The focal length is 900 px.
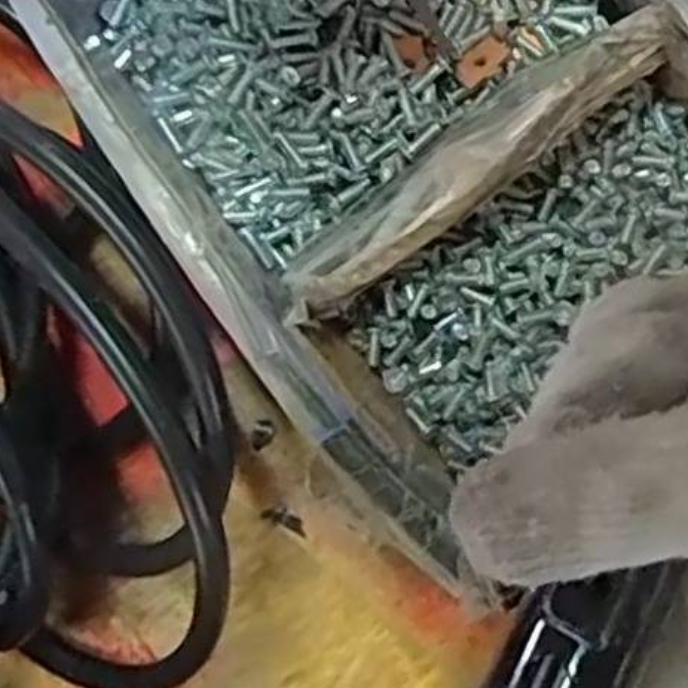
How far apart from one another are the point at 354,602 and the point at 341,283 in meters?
0.113

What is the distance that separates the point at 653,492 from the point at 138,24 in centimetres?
23.4

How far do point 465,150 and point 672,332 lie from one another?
0.099 meters

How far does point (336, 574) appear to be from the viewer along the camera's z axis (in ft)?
1.057

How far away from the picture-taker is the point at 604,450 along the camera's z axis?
190 millimetres

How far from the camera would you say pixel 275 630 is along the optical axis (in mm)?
325

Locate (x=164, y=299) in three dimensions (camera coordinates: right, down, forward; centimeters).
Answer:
(-5.1, -1.5, 27.6)

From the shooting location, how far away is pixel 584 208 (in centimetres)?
29.4

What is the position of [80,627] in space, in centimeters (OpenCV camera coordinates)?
(-8.3, 8.9, 33.3)

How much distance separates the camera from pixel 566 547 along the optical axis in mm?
187

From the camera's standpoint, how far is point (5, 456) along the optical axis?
0.291 m

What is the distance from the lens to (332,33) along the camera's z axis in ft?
1.028

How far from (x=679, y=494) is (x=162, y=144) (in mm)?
206

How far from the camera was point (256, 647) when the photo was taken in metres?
0.326

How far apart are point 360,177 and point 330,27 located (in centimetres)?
5.8

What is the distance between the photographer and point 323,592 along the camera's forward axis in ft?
1.059

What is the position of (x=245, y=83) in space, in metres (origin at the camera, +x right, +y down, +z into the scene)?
(-0.033, -0.091, 0.307)
